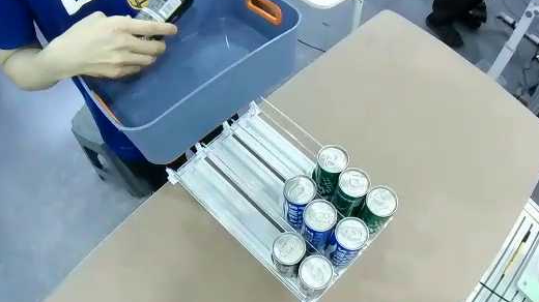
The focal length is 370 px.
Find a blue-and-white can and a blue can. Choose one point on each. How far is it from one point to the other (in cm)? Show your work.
Blue-and-white can: pixel (300, 188), depth ≈ 57.8 cm
Blue can: pixel (348, 240), depth ≈ 54.3 cm
Difference across the image ≈ 10.5 cm
Depth difference = 57.8 − 54.3 = 3.5 cm
Total distance = √(difference across the image² + depth difference²) = √(10.5² + 3.5²) = 11.1 cm
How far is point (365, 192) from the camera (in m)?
0.573
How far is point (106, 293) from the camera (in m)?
0.655
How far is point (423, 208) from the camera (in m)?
0.712
